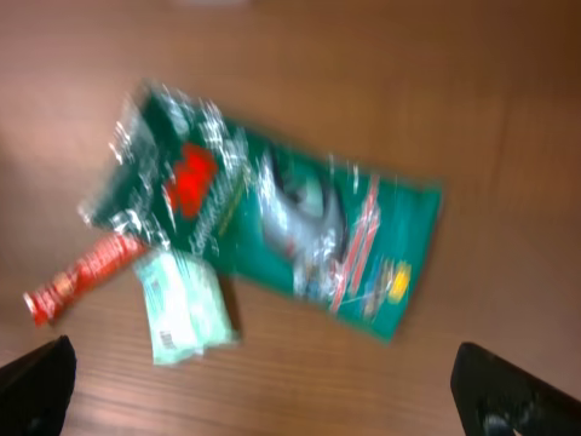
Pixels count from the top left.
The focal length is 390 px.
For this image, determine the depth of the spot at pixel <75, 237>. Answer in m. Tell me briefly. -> Close to 0.395 m.
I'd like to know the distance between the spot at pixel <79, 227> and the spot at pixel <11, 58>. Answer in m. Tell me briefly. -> Just about 0.215 m.
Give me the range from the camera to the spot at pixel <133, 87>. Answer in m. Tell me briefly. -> The spot at pixel <133, 87> sits about 0.405 m away.
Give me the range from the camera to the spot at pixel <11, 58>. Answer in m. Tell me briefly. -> About 0.422 m from the camera.
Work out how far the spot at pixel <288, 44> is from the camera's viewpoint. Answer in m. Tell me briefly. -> It's about 0.394 m away.
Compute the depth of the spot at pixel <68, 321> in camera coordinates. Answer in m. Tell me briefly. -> Roughly 0.387 m.
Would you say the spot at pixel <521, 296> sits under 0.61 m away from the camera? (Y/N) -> Y
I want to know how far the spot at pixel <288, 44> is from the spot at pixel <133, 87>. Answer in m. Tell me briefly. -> About 0.169 m.
